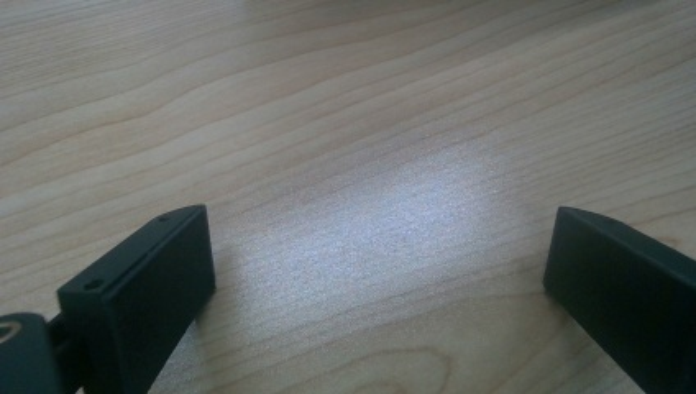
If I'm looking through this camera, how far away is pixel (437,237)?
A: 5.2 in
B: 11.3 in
A
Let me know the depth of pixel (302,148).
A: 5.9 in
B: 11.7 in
A
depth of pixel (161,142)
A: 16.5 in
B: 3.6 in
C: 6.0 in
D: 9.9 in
C
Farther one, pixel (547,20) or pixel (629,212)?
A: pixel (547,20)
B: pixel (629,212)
A
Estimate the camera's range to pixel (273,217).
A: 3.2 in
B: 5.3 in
B
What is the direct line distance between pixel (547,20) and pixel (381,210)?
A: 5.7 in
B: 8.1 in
A
